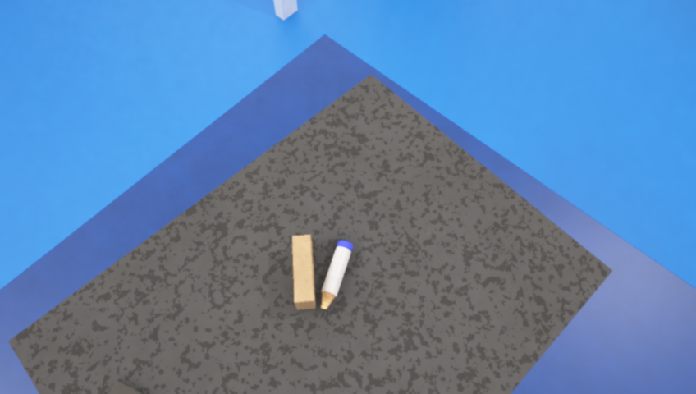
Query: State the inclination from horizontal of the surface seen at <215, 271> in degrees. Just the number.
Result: 0
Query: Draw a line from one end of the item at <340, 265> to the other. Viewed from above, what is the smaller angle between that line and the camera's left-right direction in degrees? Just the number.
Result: 72
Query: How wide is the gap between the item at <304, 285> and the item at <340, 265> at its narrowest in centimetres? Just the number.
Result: 0.6
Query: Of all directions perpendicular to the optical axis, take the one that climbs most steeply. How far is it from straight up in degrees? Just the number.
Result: 64
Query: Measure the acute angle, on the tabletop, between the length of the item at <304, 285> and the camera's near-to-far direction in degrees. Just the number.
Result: 6
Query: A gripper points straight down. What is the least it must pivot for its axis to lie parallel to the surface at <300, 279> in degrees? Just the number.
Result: 90
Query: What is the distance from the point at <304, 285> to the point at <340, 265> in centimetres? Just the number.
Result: 5.1
